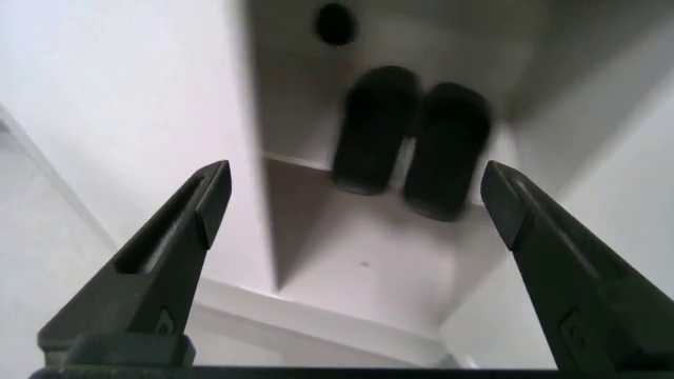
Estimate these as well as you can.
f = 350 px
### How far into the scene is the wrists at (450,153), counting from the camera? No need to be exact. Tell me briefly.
The wrists at (450,153) appears at a camera distance of 38cm.

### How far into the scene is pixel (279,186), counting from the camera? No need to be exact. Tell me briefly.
Pixel (279,186) appears at a camera distance of 63cm.

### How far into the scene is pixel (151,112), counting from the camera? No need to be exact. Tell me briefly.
Pixel (151,112) appears at a camera distance of 29cm.

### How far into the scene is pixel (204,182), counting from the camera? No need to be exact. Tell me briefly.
Pixel (204,182) appears at a camera distance of 11cm.

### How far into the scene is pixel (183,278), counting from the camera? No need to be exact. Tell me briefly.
Pixel (183,278) appears at a camera distance of 9cm.

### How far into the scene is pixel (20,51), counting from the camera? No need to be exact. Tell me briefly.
Pixel (20,51) appears at a camera distance of 28cm.

